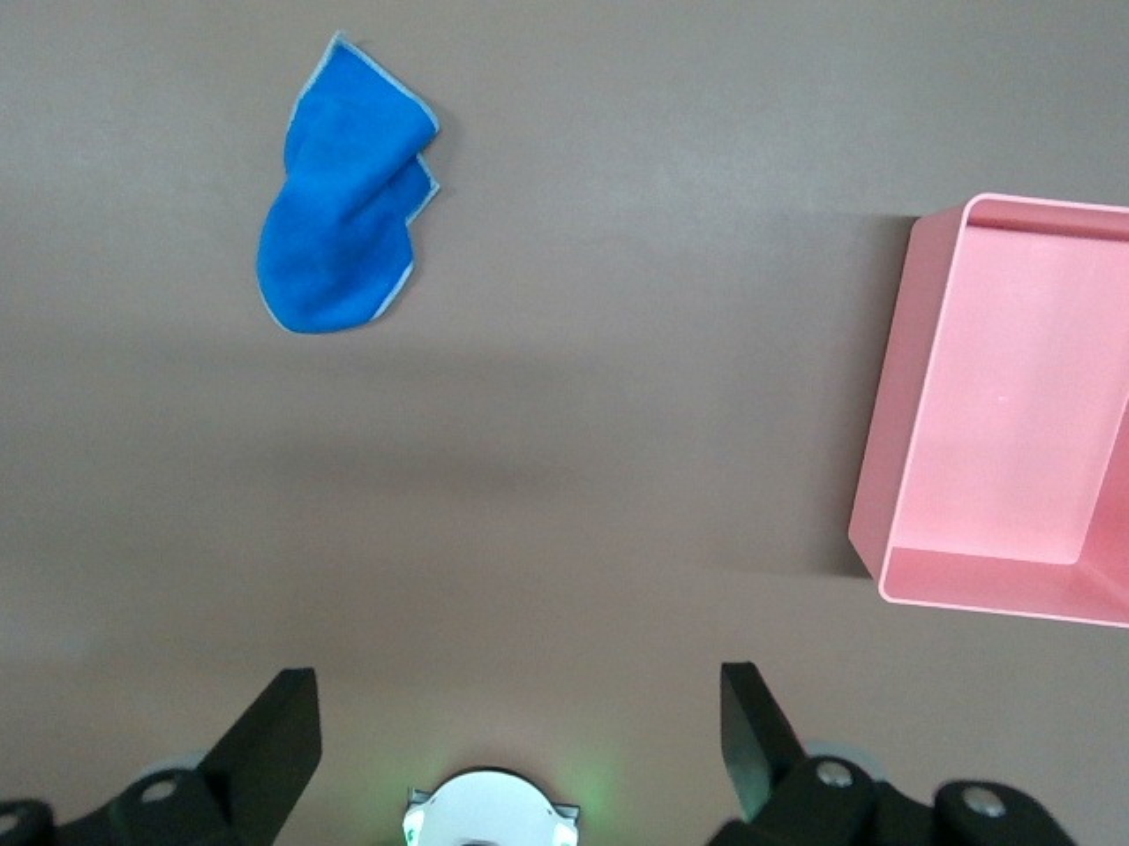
If the pink bin near (881, 443) is the target, which direction of camera turn would worsen the aim, right or left?

left

For the pink bin near (881, 443) to come late in a sideways sweep across the picture, which side should the sweep start on, right or left?

left

